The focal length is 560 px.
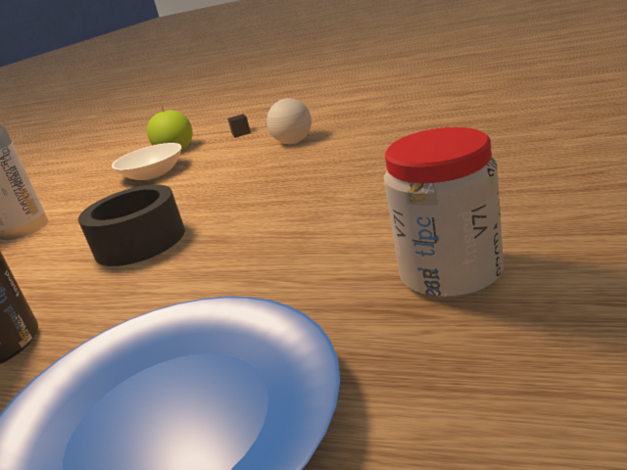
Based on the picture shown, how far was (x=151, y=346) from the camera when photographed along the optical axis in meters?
0.43

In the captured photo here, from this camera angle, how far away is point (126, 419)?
368mm

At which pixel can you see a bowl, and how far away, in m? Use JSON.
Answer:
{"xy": [147, 159], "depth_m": 0.887}

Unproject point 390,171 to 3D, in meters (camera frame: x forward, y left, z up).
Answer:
(0.400, -0.055, 0.045)

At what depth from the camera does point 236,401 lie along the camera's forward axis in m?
0.36

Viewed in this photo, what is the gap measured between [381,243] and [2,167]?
0.49 meters

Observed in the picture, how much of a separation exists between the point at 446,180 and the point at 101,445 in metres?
0.28

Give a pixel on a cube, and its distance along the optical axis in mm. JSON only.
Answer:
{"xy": [239, 125], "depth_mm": 938}

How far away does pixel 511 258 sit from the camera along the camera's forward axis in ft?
1.48

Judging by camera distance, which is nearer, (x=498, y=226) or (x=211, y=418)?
(x=211, y=418)

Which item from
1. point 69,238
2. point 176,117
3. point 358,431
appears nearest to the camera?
point 358,431

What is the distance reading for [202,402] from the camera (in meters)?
0.37

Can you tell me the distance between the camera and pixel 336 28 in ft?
6.30

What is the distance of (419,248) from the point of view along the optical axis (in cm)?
40.3

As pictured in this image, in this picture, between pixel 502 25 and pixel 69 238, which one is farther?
pixel 502 25

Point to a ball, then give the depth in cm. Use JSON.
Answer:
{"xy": [289, 120], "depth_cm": 80.3}

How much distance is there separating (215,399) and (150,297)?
179mm

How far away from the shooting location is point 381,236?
529 millimetres

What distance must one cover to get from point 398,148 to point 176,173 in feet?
1.64

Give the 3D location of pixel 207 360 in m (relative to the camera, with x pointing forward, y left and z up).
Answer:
(0.407, 0.077, -0.091)
